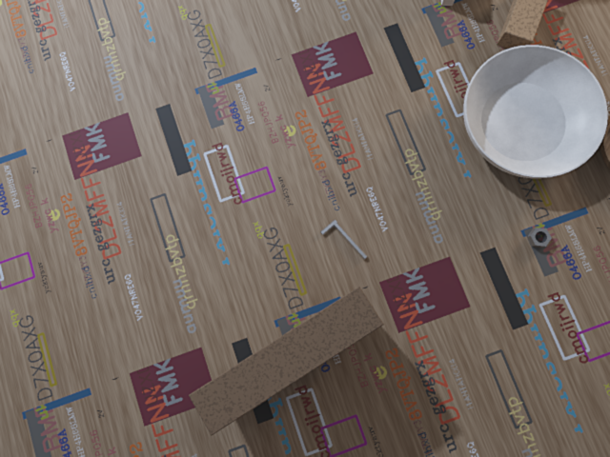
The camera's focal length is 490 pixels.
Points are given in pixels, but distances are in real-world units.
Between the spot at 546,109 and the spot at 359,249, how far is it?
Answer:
267 millimetres
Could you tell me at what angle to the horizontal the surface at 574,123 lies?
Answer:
31°
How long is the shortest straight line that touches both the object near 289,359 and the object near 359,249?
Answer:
37 millimetres
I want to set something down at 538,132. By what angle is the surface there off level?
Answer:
0°
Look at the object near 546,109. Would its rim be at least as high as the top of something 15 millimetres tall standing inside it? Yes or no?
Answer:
yes
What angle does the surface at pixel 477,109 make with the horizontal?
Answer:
32°
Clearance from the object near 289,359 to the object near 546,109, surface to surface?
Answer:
198 millimetres
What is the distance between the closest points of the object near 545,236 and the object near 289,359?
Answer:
193 millimetres
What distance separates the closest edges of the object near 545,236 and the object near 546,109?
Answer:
53 millimetres
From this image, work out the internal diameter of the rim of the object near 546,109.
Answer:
146 millimetres
